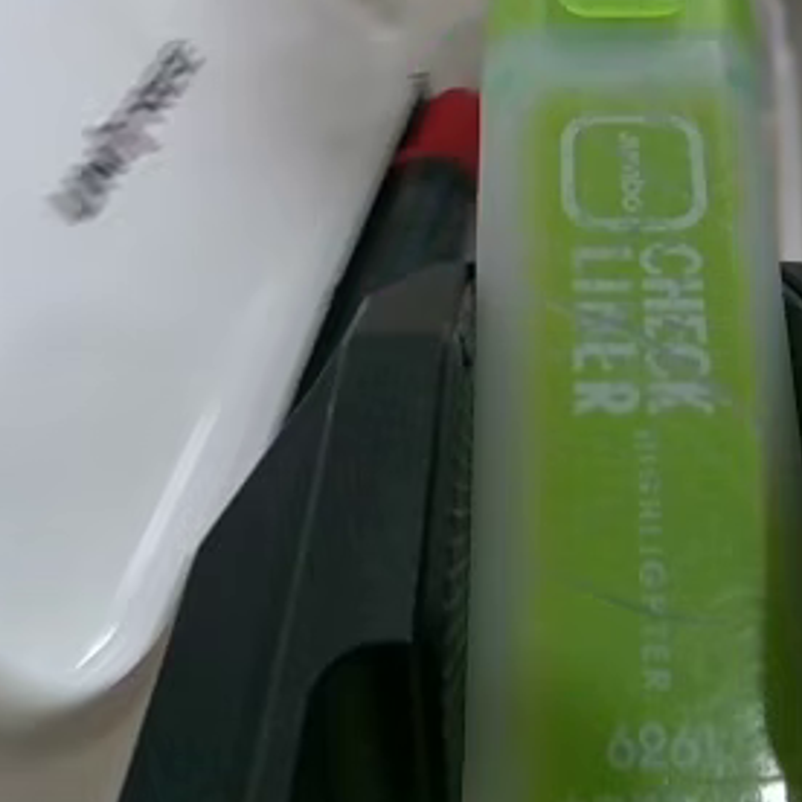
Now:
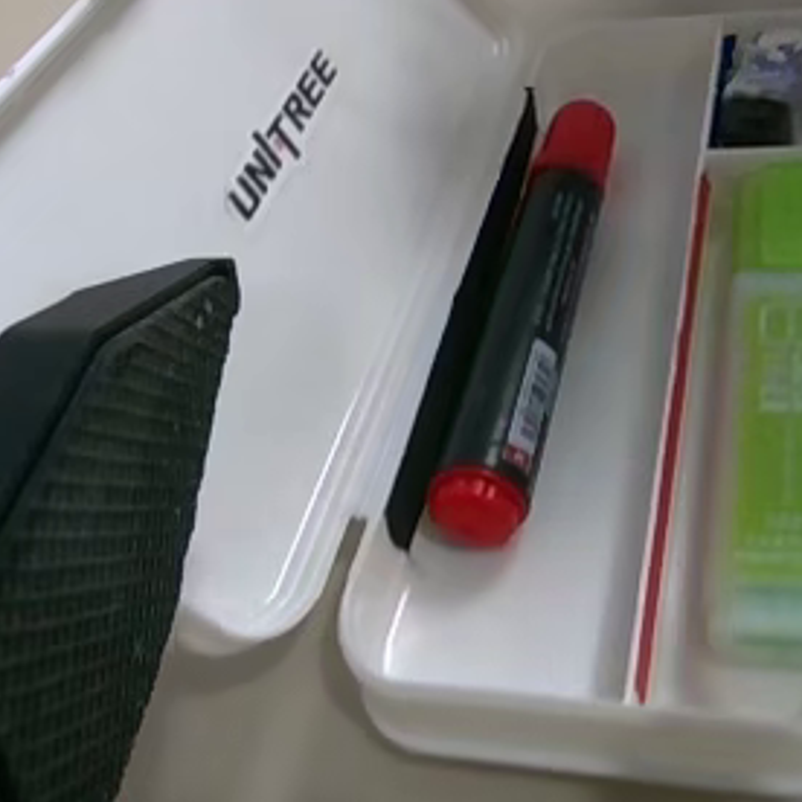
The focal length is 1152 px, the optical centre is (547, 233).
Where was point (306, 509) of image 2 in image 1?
[139, 546]
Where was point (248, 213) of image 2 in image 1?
[77, 214]
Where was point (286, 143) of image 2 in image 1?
[135, 138]
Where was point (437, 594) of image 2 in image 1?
hidden
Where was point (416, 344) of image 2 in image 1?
[281, 357]
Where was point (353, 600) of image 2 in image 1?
hidden
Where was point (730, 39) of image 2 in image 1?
hidden
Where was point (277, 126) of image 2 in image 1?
[120, 120]
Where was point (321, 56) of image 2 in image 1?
[184, 46]
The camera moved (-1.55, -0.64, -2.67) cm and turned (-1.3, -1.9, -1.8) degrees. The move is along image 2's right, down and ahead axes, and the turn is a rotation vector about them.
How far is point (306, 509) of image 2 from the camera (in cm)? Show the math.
Match in image 1: (139, 546)
Lens distortion: small
Corrected for the turn = (139, 546) rotated by (1.3, 1.9, 1.8) degrees = (175, 503)
Parallax in x = 175 − 306 = -131 px
Pixels from centre = 175 − 547 = -372 px
Depth = (focal length × move right − pixels from centre × move ahead) / parallax = (1152 × (-1.55) − (-372) × (-2.67)) / (-131) = (-1785.6 − 993.24) / (-131) = -2778.84 / (-131) = 21.2 cm
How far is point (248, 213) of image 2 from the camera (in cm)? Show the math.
Match in image 1: (77, 214)
Lens distortion: small
Corrected for the turn = (77, 214) rotated by (1.3, 1.9, 1.8) degrees = (122, 174)
Parallax in x = 122 − 248 = -126 px
Pixels from centre = 122 − 547 = -425 px
Depth = (focal length × move right − pixels from centre × move ahead) / parallax = (1152 × (-1.55) − (-425) × (-2.67)) / (-126) = (-1785.6 − 1134.75) / (-126) = -2920.35 / (-126) = 23.2 cm
